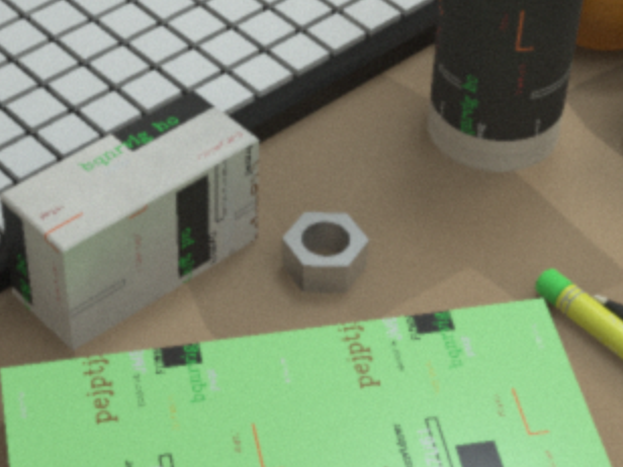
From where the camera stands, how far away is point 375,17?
26.70 inches

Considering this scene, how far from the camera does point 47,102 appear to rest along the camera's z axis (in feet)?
2.088

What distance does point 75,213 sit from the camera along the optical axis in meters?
0.551

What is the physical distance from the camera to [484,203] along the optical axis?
0.630 metres

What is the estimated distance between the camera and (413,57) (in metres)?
0.688
